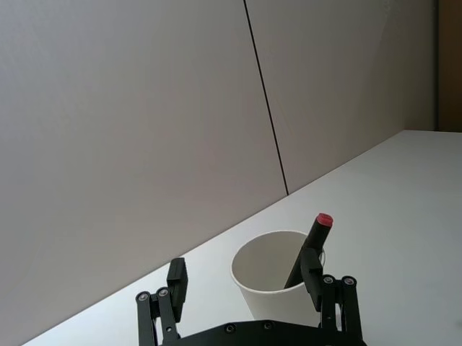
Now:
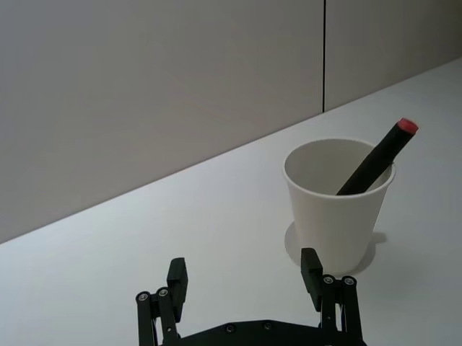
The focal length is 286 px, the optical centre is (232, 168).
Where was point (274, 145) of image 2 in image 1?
[244, 233]
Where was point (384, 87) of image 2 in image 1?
[339, 164]
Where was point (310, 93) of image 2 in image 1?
[271, 180]
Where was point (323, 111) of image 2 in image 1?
[287, 194]
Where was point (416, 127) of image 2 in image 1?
[332, 220]
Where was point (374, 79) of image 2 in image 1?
[328, 159]
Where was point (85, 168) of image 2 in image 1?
[59, 281]
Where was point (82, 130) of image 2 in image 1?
[56, 244]
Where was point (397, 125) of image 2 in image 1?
[316, 219]
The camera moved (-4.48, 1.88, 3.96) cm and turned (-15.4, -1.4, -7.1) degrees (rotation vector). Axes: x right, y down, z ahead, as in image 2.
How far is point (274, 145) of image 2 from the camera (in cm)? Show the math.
In image 1: (244, 233)
Lens distortion: small
Corrected for the turn = (244, 233) rotated by (15.4, 1.4, 7.1) degrees = (247, 157)
Parallax in x = 247 - 274 = -27 px
Pixels from centre = 247 - 232 = 15 px
Depth = (focal length × move right - pixels from centre × move ahead) / parallax = (286 × (-4.48) - 15 × 3.96) / (-27) = (-1281.28 - 59.4) / (-27) = -1340.68 / (-27) = 49.7 cm
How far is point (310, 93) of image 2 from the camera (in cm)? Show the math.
In image 1: (271, 180)
Lens distortion: small
Corrected for the turn = (271, 180) rotated by (15.4, 1.4, 7.1) degrees = (282, 107)
Parallax in x = 282 - 310 = -28 px
Pixels from centre = 282 - 232 = 50 px
Depth = (focal length × move right - pixels from centre × move ahead) / parallax = (286 × (-4.48) - 50 × 3.96) / (-28) = (-1281.28 - 198) / (-28) = -1479.28 / (-28) = 52.8 cm
